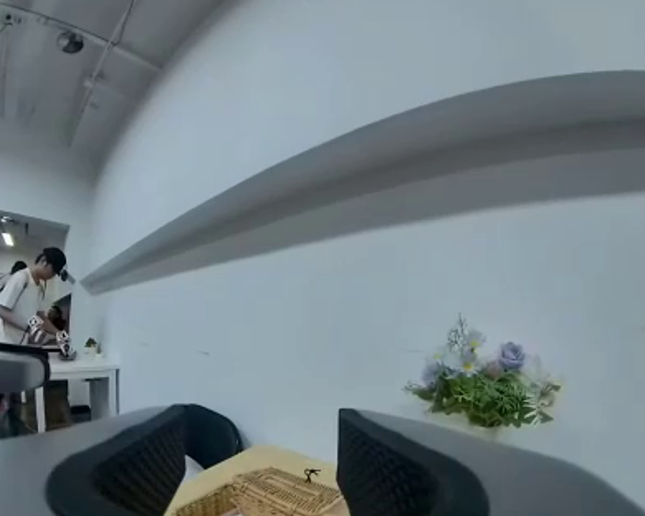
* **farther from viewpoint pixel (313, 374) vs pixel (356, 103):** pixel (313, 374)
* **pixel (93, 267) camera distance:** 1488mm
* **pixel (427, 412)/pixel (230, 68) closer to camera:** pixel (427, 412)
* **pixel (265, 95) distance from viewpoint:** 680mm
* **pixel (230, 346) z distance from camera:** 761mm
